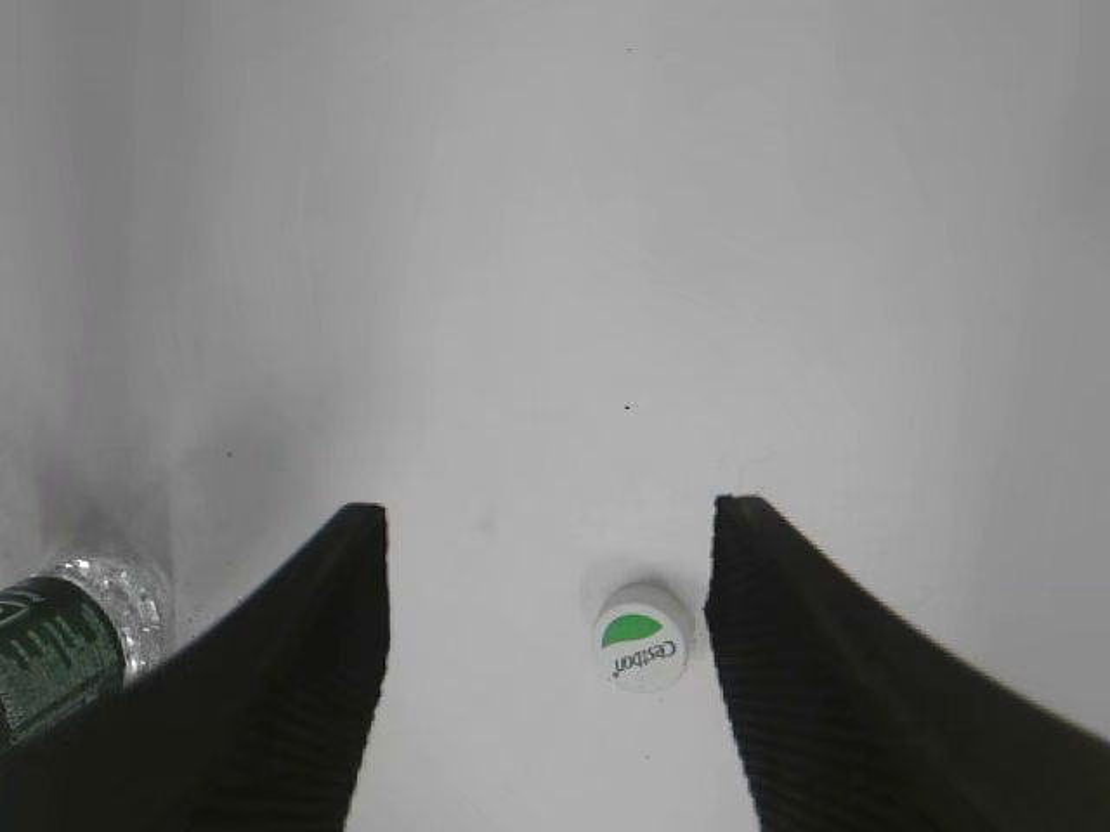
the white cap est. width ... 0.028 meters
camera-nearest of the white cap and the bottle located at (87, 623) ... The white cap
